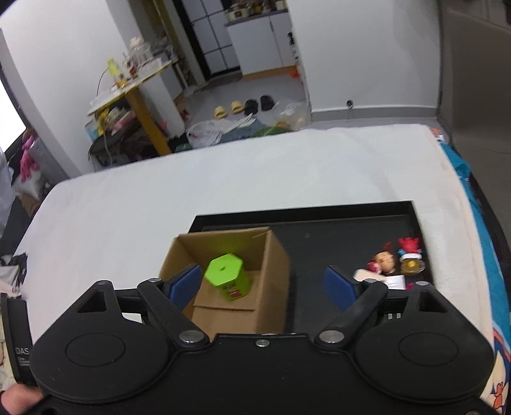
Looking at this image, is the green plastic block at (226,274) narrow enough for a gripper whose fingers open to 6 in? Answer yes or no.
yes
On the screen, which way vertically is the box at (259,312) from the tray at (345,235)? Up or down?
down
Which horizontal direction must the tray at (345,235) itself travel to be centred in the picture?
left
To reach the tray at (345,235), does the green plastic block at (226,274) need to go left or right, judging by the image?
right
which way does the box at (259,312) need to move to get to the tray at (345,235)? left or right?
right
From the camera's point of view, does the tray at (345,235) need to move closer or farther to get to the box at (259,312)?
closer
